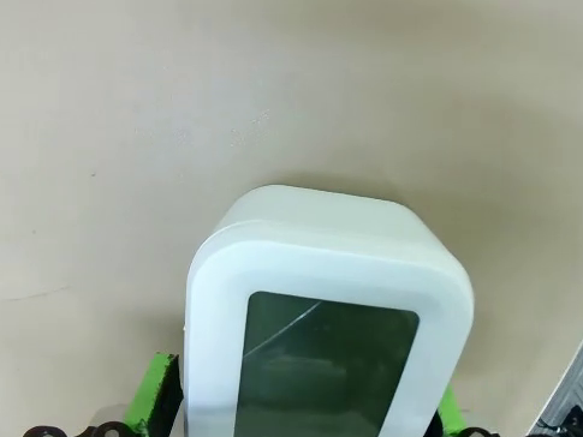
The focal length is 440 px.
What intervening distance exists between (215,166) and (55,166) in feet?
0.188

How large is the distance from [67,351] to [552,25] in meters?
0.220

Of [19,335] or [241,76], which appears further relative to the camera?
[19,335]

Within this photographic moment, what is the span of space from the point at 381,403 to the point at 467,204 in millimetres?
70

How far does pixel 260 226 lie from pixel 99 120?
0.074m

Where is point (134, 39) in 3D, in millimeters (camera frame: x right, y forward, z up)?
(-48, 120, 56)

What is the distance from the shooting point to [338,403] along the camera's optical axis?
0.362 feet

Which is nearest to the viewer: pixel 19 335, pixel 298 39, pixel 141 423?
pixel 141 423

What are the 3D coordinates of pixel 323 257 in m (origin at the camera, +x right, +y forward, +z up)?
(0.007, 0.090, -0.008)

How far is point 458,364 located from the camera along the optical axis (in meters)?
0.158

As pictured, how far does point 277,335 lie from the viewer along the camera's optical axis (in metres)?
0.098

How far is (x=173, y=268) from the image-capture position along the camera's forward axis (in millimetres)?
145

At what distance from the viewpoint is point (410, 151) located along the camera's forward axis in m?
0.130

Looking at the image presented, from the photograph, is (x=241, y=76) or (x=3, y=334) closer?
(x=241, y=76)

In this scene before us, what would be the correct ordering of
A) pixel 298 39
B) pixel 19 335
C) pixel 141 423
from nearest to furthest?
pixel 141 423
pixel 298 39
pixel 19 335

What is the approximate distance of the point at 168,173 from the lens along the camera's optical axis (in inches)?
5.28

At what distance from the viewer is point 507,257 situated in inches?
5.59

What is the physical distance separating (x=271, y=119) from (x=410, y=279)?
0.209 ft

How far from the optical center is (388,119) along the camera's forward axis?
0.127 m

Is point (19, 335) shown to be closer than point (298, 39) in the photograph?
No

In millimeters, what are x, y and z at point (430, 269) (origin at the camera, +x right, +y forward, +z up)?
(32, 97, -12)

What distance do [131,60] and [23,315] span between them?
0.375 ft

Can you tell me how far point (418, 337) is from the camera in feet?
0.330
